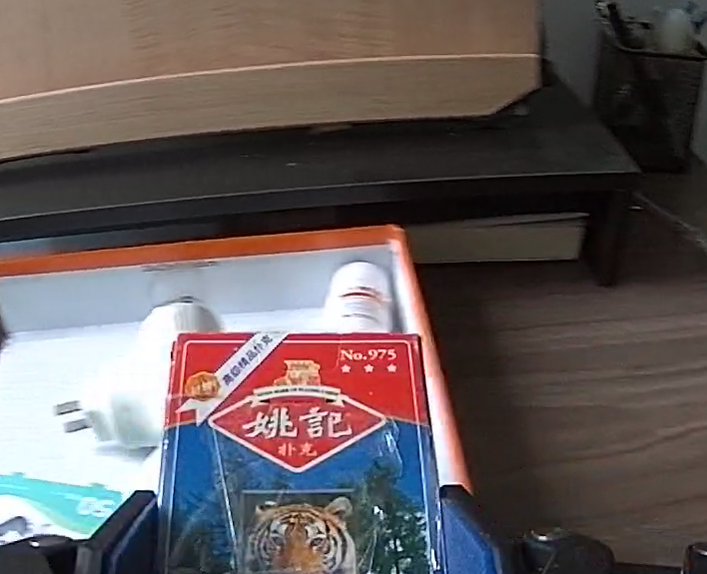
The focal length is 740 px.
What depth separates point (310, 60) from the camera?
0.406 meters

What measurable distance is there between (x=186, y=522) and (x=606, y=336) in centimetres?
31.1

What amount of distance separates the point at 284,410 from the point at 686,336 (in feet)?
1.028

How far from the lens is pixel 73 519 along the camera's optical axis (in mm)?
260

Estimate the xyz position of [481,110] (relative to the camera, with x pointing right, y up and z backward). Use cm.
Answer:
(7.3, 10.0, -40.9)

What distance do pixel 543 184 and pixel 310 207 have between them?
12.3cm

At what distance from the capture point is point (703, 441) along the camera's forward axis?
326 millimetres

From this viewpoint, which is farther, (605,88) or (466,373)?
(605,88)

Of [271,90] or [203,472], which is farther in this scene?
[271,90]

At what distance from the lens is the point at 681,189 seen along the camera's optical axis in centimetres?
51.3

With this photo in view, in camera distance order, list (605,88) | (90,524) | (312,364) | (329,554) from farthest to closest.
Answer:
(605,88) → (90,524) → (312,364) → (329,554)

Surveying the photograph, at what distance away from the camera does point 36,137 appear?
0.395 meters

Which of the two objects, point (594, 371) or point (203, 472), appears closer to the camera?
point (203, 472)

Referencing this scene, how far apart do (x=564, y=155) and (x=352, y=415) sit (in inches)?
11.51

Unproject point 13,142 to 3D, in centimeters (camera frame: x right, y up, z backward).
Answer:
(-19.5, 8.6, -39.5)

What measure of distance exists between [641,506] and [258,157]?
261 mm

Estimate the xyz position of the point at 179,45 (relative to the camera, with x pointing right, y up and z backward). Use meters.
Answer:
(-0.096, 0.137, -0.397)

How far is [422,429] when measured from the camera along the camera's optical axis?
143mm

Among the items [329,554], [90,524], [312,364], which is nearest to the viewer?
[329,554]

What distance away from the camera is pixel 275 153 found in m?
0.401

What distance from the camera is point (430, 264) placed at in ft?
1.447

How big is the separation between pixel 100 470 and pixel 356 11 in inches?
10.91

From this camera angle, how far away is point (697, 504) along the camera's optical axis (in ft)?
0.975
